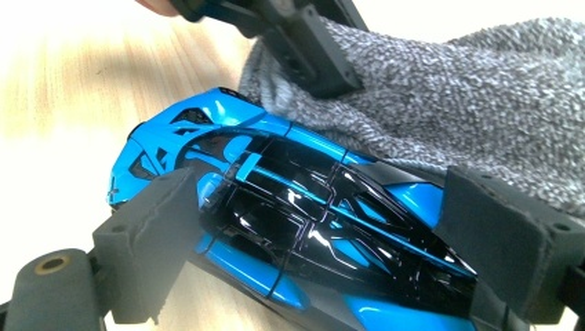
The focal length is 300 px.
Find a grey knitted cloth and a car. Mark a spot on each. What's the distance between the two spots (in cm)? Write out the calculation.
Grey knitted cloth: pixel (469, 101), depth ≈ 10.6 cm
Car: pixel (318, 221), depth ≈ 8.9 cm
Offset across the image ≈ 6.8 cm
Depth offset = 10.6 - 8.9 = 1.7 cm
Distance = √(offset across the image² + depth offset²) = √(6.8² + 1.7²) = 7.0 cm
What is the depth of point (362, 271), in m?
0.085
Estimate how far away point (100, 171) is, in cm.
13.9
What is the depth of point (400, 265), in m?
0.086
